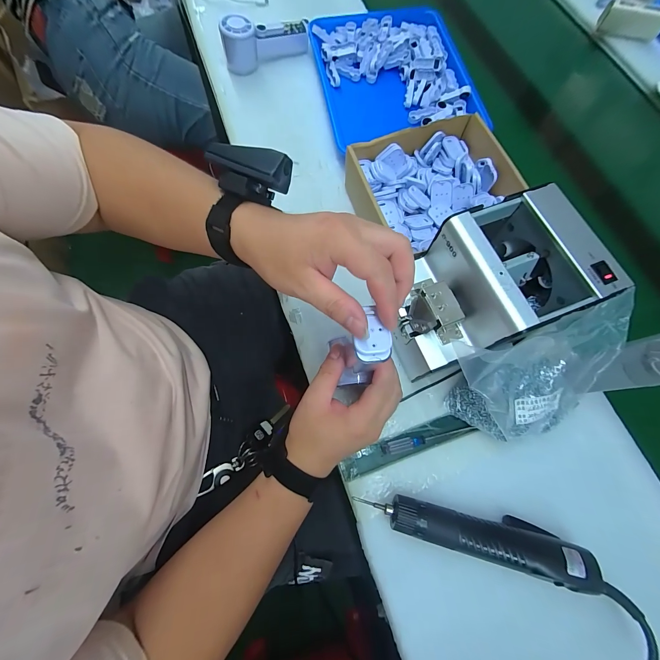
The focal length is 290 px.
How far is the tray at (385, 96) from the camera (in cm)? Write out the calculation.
Edges: (321, 88), (463, 61)
Actual size across the view ≈ 25.7 cm
Size in pixels = sqrt((463 - 321)^2 + (88 - 61)^2) = 145 px
Depth = focal length * actual size / size in pixels = 290 * 25.7 / 145 = 51.4 cm
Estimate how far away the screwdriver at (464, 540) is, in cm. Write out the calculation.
Edges: (353, 498), (604, 583)
Actual size across the view ≈ 27.5 cm
Size in pixels = sqrt((604 - 353)^2 + (583 - 498)^2) = 265 px
Depth = focal length * actual size / size in pixels = 290 * 27.5 / 265 = 30.1 cm
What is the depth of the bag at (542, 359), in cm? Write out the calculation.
Edges: (446, 399), (626, 341)
Actual size across the view ≈ 19.5 cm
Size in pixels = sqrt((626 - 446)^2 + (399 - 341)^2) = 189 px
Depth = focal length * actual size / size in pixels = 290 * 19.5 / 189 = 29.9 cm
